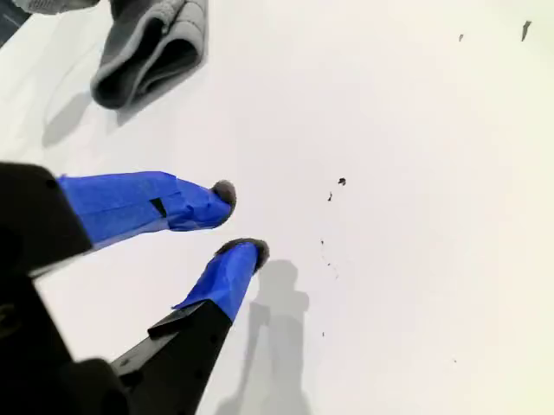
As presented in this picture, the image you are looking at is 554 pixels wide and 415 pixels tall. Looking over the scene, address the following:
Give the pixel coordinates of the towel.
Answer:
(151, 47)

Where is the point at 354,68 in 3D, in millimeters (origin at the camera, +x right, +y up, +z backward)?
(37, 69, -194)

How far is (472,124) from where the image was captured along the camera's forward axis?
0.151 m

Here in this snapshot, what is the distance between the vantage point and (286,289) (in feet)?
0.543

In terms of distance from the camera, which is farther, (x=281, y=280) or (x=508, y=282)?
(x=281, y=280)

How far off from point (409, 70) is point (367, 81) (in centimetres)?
1.9

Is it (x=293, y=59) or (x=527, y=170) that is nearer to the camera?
(x=527, y=170)

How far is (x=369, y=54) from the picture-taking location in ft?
0.633

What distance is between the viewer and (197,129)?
0.791 ft

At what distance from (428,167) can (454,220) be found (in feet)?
0.082

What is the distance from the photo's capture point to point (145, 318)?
0.642ft

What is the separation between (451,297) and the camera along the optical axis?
0.131 metres

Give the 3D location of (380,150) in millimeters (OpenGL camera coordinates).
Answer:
(43, 25, -168)

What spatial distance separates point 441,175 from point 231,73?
15.2 centimetres

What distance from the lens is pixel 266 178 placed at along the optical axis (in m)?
0.197

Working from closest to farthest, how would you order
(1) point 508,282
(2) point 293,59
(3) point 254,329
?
(1) point 508,282 < (3) point 254,329 < (2) point 293,59

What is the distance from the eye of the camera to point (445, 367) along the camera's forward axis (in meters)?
0.124

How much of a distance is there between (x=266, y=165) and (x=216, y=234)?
0.043m
